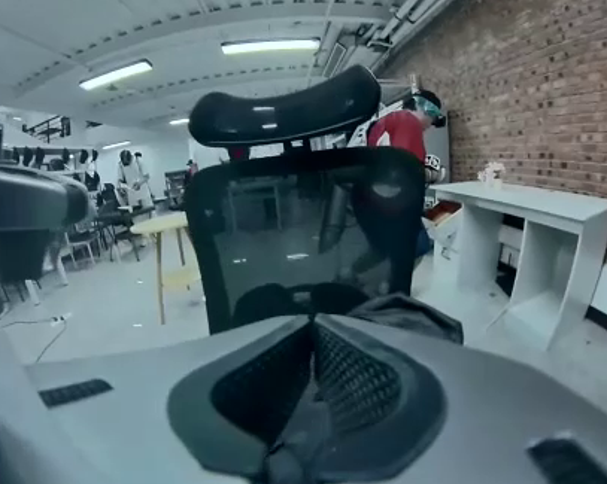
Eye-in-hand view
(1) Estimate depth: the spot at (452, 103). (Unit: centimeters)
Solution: 167.8 cm.
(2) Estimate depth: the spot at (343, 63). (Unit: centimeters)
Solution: 270.9 cm.
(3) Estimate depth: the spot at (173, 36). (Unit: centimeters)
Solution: 166.7 cm.
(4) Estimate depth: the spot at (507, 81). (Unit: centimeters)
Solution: 102.7 cm.
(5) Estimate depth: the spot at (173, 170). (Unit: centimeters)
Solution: 417.2 cm.
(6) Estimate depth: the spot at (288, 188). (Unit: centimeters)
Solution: 45.7 cm.
